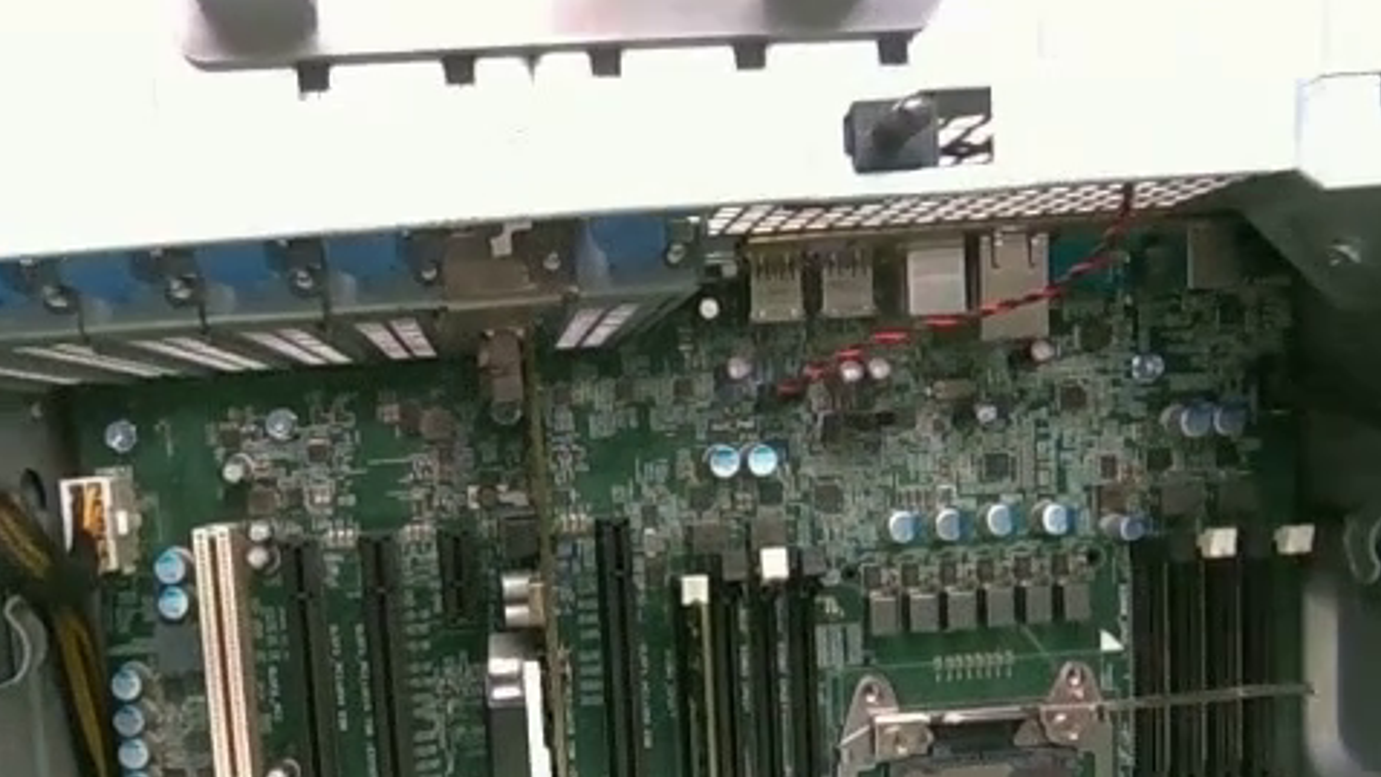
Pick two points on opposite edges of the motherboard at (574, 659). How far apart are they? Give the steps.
True span: about 31.9 cm
Endpoints: (112, 669), (1296, 644)
Apparent span = sqrt((1296 - 112)^2 + (669 - 644)^2) = 1184 px
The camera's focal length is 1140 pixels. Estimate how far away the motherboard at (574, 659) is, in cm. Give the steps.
Distance = focal length * true span / apparent span = 1140 * 31.9 / 1184 = 30.7 cm
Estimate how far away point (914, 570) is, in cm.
30.2
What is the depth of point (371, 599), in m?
0.30
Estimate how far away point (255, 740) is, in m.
0.30
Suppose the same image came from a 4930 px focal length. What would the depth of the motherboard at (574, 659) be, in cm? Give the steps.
Distance = focal length * true span / apparent span = 4930 * 31.9 / 1184 = 132.8 cm
